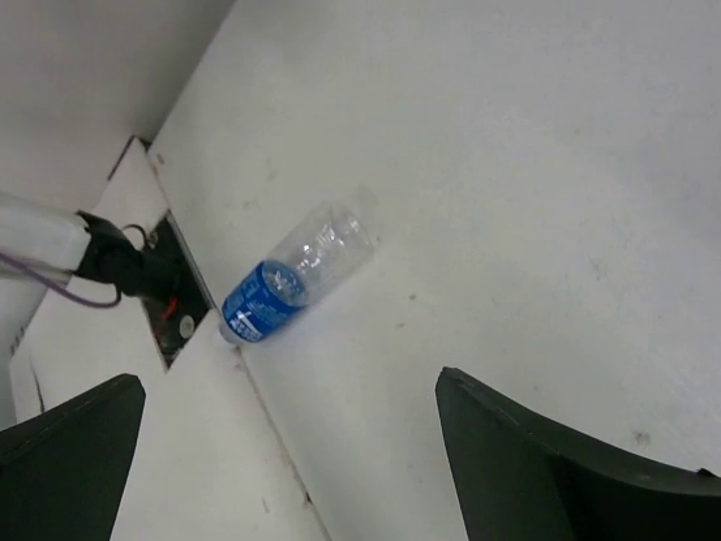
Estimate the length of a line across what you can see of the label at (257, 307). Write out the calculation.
Actual size ≈ 8.6 cm
Edge pixels: (232, 330), (295, 273)
Size in pixels = √((295 − 232)² + (330 − 273)²) = 85 px
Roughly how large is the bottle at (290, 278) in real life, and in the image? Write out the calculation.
Actual size ≈ 18.8 cm
Edge pixels: (225, 339), (358, 217)
Size in pixels = √((358 − 225)² + (339 − 217)²) = 180 px
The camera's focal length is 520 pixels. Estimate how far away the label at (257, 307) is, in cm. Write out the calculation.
Distance = focal length × actual size ÷ size in pixels = 520 × 8.6 ÷ 85 = 52.6 cm
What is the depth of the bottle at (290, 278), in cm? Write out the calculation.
Distance = focal length × actual size ÷ size in pixels = 520 × 18.8 ÷ 180 = 54.3 cm
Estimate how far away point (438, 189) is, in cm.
45.0
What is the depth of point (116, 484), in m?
0.130
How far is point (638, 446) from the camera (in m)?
0.324
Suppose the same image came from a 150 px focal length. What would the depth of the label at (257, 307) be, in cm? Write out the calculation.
Distance = focal length × actual size ÷ size in pixels = 150 × 8.6 ÷ 85 = 15.2 cm
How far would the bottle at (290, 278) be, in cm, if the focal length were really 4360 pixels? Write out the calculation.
Distance = focal length × actual size ÷ size in pixels = 4360 × 18.8 ÷ 180 = 455.4 cm
